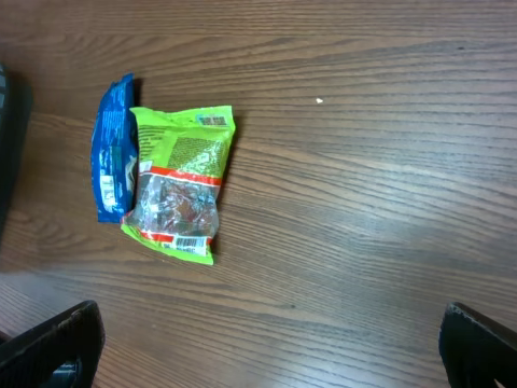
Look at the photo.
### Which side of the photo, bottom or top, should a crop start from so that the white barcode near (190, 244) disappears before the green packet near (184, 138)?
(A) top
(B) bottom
(B) bottom

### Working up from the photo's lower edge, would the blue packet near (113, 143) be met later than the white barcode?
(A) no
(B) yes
(B) yes

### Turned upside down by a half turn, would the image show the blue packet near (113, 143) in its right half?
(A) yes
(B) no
(A) yes

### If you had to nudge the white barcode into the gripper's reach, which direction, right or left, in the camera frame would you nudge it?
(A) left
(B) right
(B) right

